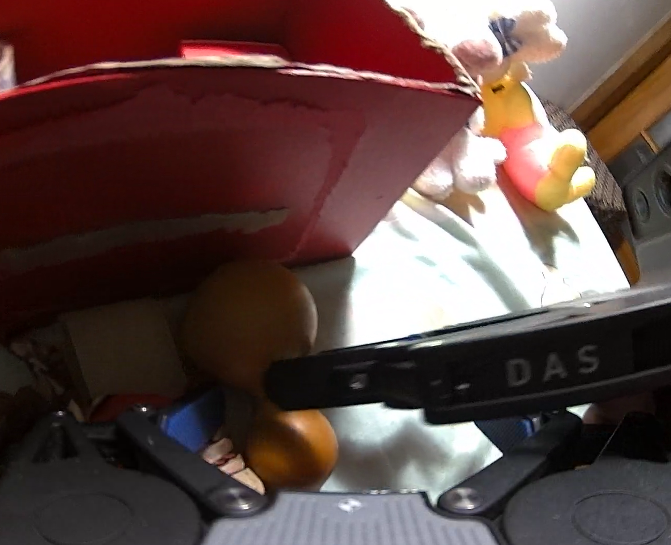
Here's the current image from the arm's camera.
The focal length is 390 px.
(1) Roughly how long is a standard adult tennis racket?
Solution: About 69 cm (27 inches).
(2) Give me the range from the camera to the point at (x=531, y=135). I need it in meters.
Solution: approximately 0.331 metres
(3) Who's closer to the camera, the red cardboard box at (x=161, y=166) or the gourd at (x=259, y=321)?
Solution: the red cardboard box
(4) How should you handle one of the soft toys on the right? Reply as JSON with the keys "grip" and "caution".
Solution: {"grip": "close gently around the body", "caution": "avoid pulling on the ears or limbs"}
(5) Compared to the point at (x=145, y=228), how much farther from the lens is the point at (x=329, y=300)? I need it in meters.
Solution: approximately 0.092 metres
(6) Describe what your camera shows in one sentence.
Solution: Black gripper parts, one marked DAS, are in front of a worn red cardboard box, smooth rounded brown-orange objects and some soft toys on a pale surface in bright light.
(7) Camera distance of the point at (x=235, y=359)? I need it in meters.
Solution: approximately 0.136 metres
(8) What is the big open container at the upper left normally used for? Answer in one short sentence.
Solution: It is normally used for storing or carrying things.
